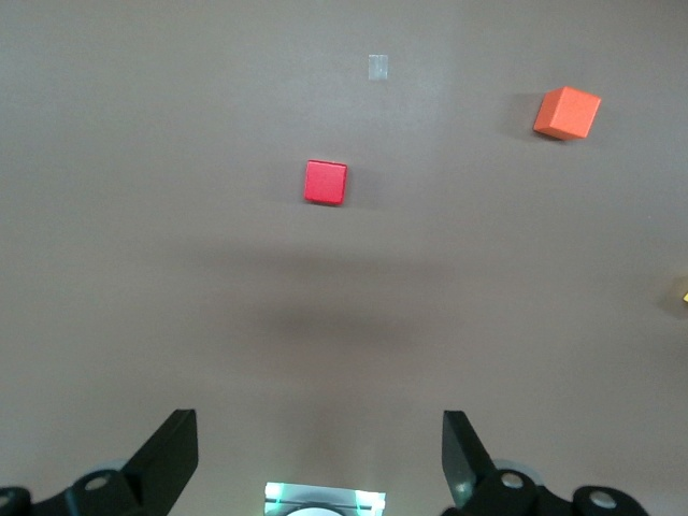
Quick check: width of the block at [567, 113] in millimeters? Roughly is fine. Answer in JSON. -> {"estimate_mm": 63}
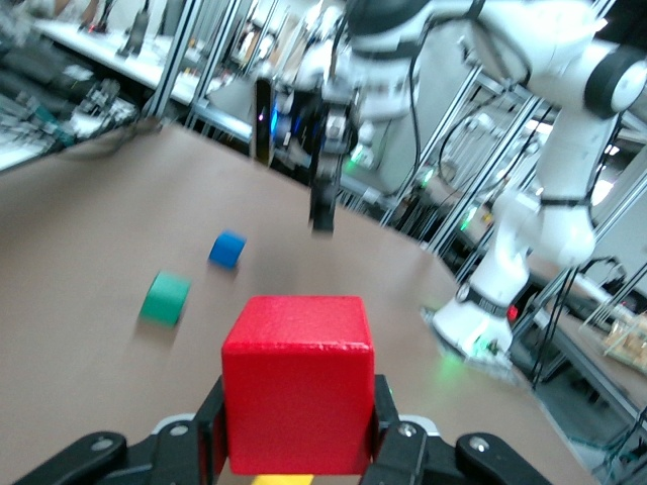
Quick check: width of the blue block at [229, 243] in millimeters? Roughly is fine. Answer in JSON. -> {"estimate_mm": 52}
